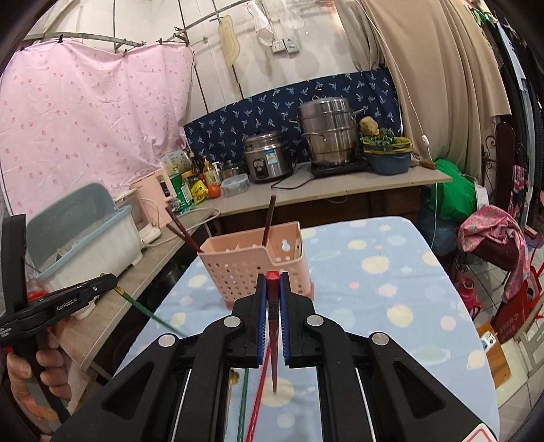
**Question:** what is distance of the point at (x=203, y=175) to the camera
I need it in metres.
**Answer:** Roughly 1.274 metres from the viewpoint.

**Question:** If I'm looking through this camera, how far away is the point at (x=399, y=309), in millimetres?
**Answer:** Somewhere near 294 millimetres.

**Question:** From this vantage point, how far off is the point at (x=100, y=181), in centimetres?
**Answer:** Close to 68.2 centimetres.

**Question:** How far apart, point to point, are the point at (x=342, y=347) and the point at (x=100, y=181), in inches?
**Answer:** Around 40.8 inches, point to point.

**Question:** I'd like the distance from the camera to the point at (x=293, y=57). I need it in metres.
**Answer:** 1.063 metres.

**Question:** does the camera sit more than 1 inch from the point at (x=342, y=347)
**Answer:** yes

